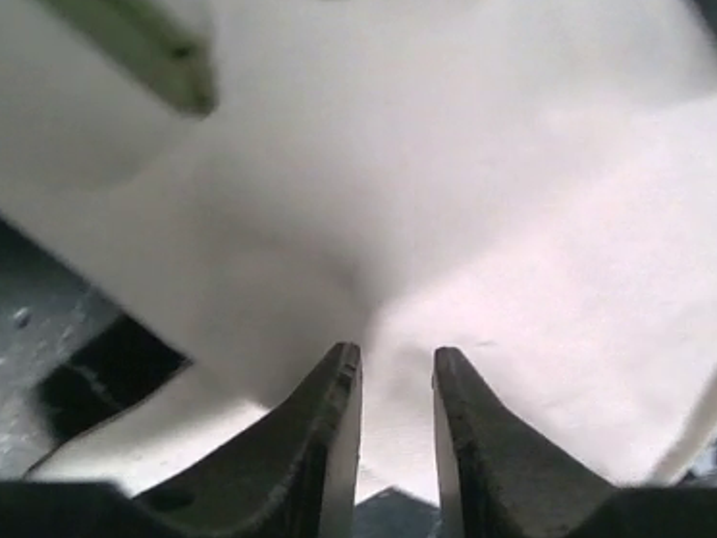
Input: Of the two, the point at column 430, row 64 and the point at column 635, row 457, which one is farther back? Answer in a sentence.
Output: The point at column 635, row 457 is further.
Input: Which one is closer up, the point at column 230, row 137 or the point at column 613, row 251? Answer in a sentence.
Output: That would be the point at column 230, row 137.
Input: depth from camera for the point at column 432, row 513
Measure in centimeters. Answer in a sentence.
Output: Its depth is about 21.5 cm.
Input: distance between the point at column 635, row 457 and the point at column 180, row 452? Measure in centimeters. Answer in a sentence.
Output: I get 13.2 cm.
Input: How far do you reckon the point at column 613, row 251 is from the point at column 430, row 64? Measure in centimeters. Tell me briefly.
Output: Roughly 7.2 cm in a straight line.
Input: Measure the point at column 432, row 513 to the point at column 230, row 137, straight line. Measure in centimeters. Answer in a sentence.
Output: I'd say 12.2 cm.
Input: Find the distance between the point at column 54, row 269 and the camera. Measure in centimeters. Tell me briefly.
Output: 16.1 cm, roughly.
